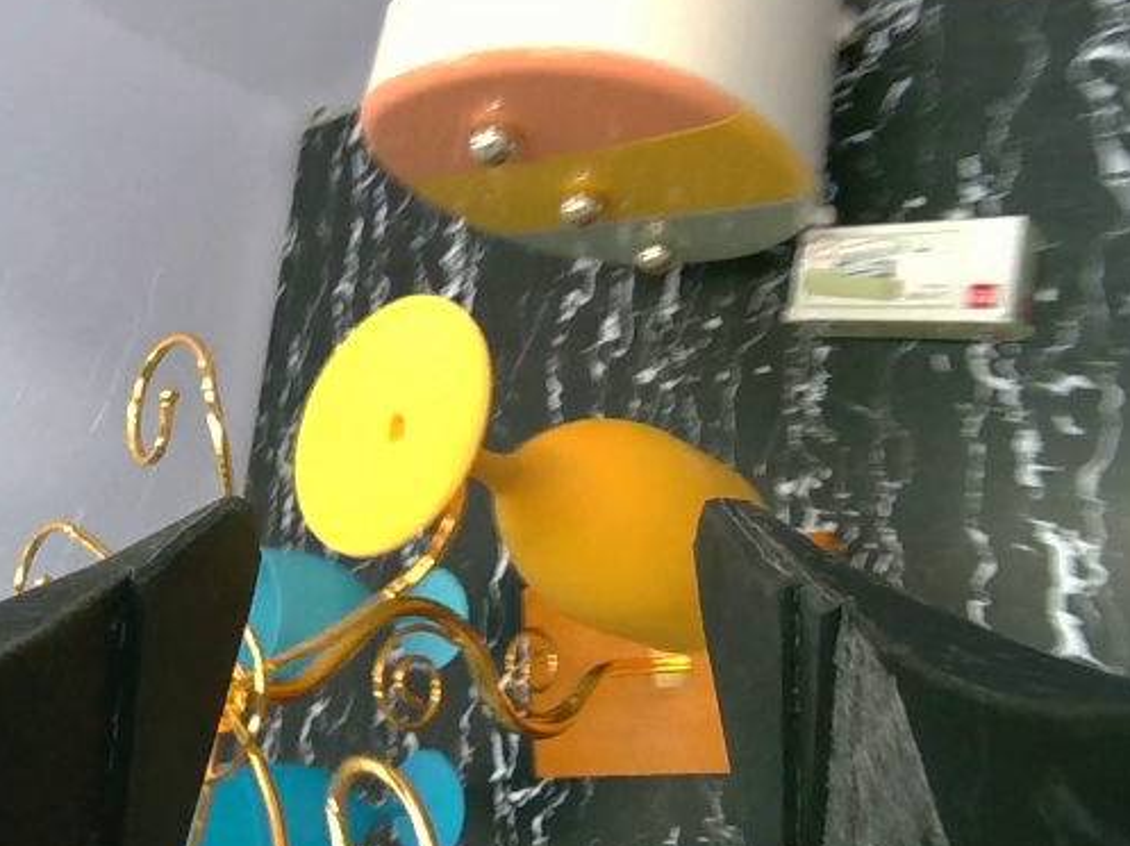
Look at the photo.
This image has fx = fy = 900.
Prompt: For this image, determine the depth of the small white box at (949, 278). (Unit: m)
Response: Approximately 0.444 m.

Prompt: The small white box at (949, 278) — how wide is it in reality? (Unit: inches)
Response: Approximately 2.3 in.

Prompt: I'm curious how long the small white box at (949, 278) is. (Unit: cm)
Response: Approximately 11.7 cm.

